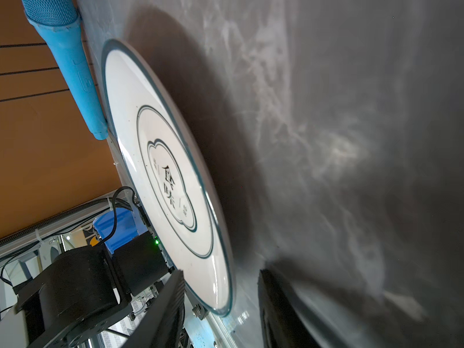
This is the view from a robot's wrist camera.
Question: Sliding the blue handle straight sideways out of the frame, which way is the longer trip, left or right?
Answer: right

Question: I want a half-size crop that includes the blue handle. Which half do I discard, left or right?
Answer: right

